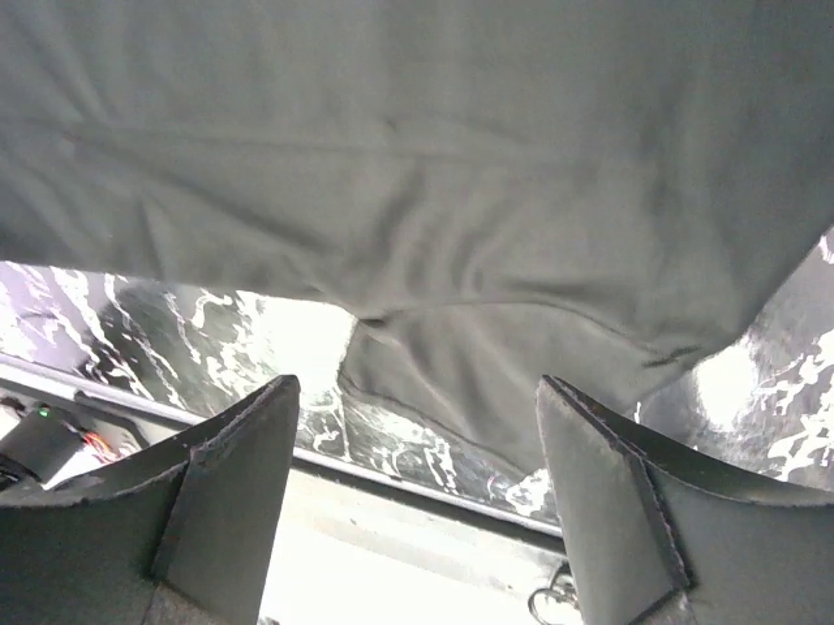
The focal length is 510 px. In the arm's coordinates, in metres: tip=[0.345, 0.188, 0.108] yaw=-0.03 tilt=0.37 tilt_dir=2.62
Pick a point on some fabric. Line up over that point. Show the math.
Fabric: pixel (571, 192)
Where the gripper would land: (491, 224)
Error right in the image ≈ 0.030 m
Error up in the image ≈ 0.021 m
Image right, in the arm's axes = (cos(yaw), sin(yaw)) = (cos(-0.03), sin(-0.03)) = (1.000, -0.030)
Image up, in the arm's axes = (-sin(yaw), cos(yaw)) = (0.030, 1.000)
Move = error right × image right + error up × image up = 0.030 × (1.000, -0.030) + 0.021 × (0.030, 1.000) = (0.031, 0.020) m
Target = tip + move = (0.345, 0.188) + (0.031, 0.020) = (0.376, 0.208) m
Distance to move = √(0.031² + 0.020²) = 0.037 m
Already lined up (within 0.02 m)? 0.037 ≥ 0.02, so no
